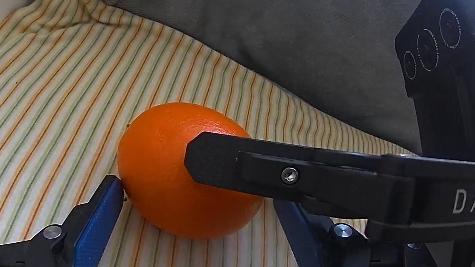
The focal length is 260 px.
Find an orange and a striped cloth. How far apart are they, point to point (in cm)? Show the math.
Orange: pixel (158, 184), depth ~ 10.0 cm
Striped cloth: pixel (16, 143), depth ~ 11.8 cm
Difference across the image ~ 8.5 cm
Depth difference = 11.8 - 10.0 = 1.8 cm
Distance = sqrt(difference across the image**2 + depth difference**2) = sqrt(8.5**2 + 1.8**2) = 8.7 cm
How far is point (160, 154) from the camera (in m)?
0.103
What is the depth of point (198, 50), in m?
0.219
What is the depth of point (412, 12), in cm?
16.2
